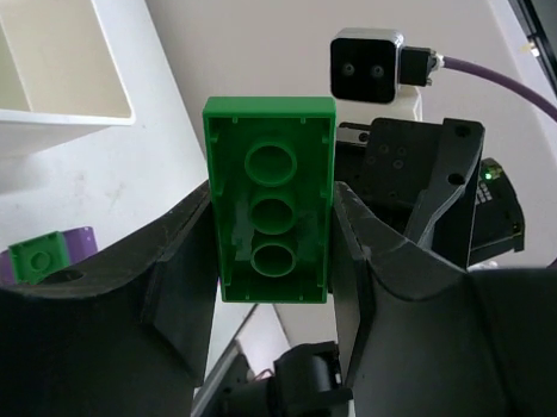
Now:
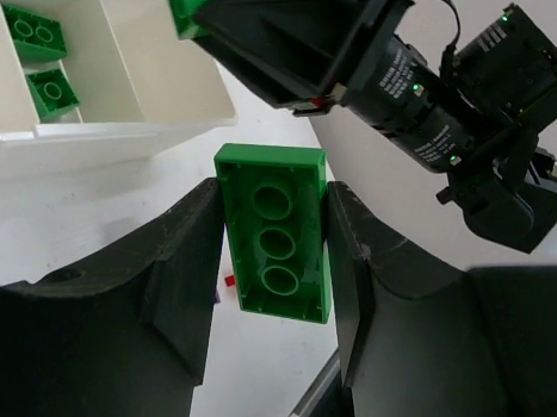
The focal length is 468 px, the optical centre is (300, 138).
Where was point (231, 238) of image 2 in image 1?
moved
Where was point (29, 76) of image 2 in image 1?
out of view
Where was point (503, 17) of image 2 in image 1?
moved
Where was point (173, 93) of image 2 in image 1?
[60, 87]
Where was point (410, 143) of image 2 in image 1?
moved
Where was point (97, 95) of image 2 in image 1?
out of view
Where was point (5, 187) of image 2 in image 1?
out of view
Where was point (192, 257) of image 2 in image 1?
on the gripper
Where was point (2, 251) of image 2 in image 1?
out of view
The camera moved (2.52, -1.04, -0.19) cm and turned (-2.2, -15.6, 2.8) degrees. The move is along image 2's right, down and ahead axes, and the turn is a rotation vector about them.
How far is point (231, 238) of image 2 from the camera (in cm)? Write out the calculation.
Same point in image 1: it moved, so can't triangulate
Depth by eye ≈ 14.7 cm
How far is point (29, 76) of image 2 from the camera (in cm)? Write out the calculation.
Same point in image 1: out of view, so can't triangulate
Depth by eye ≈ 32.7 cm
